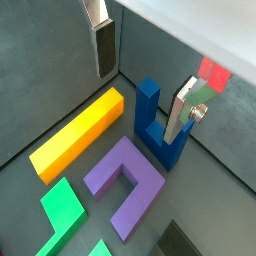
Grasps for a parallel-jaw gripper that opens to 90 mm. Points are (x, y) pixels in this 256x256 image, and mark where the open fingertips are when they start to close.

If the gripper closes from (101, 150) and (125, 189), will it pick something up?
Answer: Yes

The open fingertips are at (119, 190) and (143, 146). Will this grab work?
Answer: No

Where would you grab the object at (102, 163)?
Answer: [[121, 183], [161, 216]]

